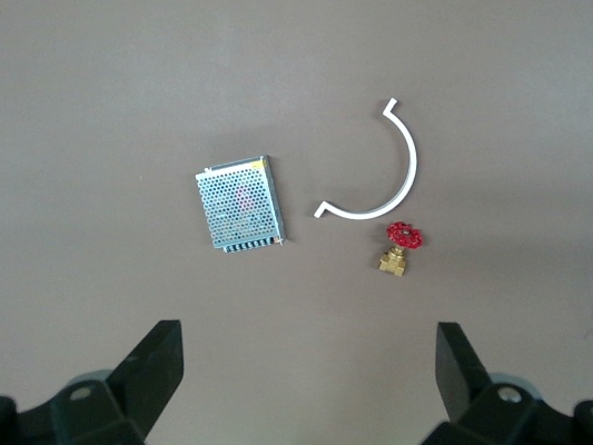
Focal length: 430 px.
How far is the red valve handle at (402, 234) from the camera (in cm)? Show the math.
Physical size ~ 4.9 cm
Opposite edges: (388, 230), (421, 241)
Size in pixels = sqrt((421 - 388)**2 + (241 - 230)**2) = 35 px
Distance = focal length * physical size / size in pixels = 430 * 4.9 / 35 = 60.2 cm
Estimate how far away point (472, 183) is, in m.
0.617
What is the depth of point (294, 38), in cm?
61.0
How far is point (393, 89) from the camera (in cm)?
60.9
